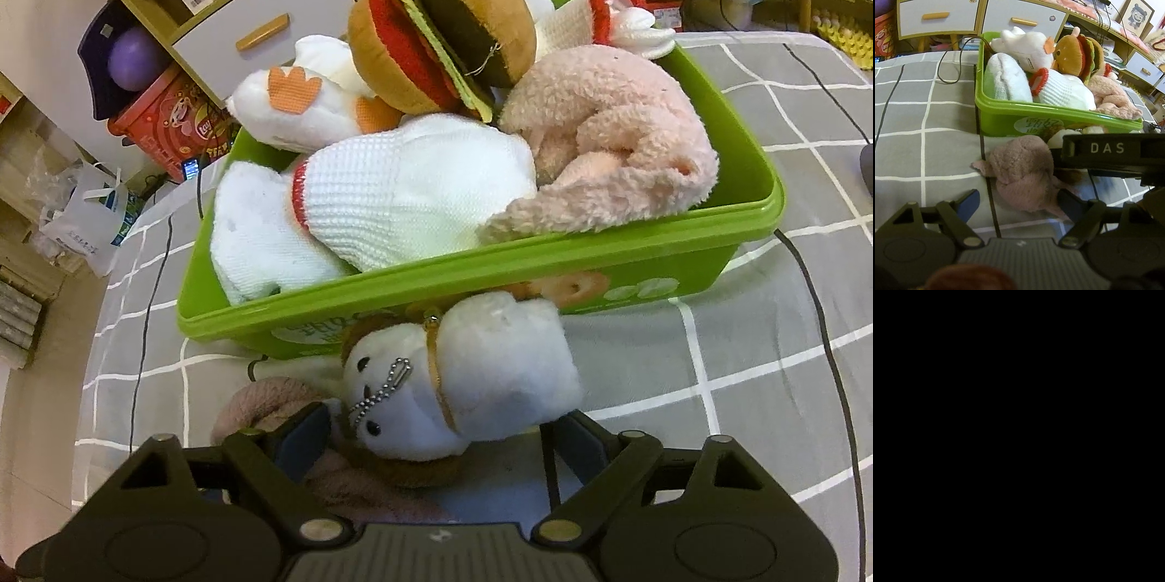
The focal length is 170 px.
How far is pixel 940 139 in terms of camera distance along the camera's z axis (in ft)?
0.578

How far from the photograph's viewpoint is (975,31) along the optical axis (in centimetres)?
61.9

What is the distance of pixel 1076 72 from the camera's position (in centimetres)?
20.8

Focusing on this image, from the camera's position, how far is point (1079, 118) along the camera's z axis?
0.564 feet

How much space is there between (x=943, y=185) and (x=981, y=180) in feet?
0.133

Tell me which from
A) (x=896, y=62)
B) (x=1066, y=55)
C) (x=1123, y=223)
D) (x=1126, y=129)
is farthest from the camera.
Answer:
(x=896, y=62)

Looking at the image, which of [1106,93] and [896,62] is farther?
[896,62]

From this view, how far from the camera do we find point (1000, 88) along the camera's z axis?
164 millimetres

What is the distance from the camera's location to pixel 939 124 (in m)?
0.187

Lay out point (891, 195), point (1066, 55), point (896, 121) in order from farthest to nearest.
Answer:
point (1066, 55) → point (896, 121) → point (891, 195)

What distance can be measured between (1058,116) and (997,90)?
0.067 m

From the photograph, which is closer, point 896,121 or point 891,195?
point 891,195

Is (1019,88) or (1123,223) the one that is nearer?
(1123,223)

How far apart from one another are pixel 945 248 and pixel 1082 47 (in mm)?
251

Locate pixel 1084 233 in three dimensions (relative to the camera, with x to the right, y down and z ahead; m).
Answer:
(0.028, 0.038, 0.062)

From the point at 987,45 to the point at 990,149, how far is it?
16.0 centimetres

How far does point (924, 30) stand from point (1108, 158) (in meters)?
0.847

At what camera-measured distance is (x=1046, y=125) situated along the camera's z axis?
0.185 metres

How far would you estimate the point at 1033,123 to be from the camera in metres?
0.180

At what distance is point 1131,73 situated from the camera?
36.59 inches

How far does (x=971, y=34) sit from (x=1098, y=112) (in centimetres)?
73.2

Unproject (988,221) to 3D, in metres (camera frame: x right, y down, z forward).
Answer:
(-0.030, 0.073, 0.146)

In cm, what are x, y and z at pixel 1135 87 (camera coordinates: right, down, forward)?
(110.1, -56.7, 125.1)
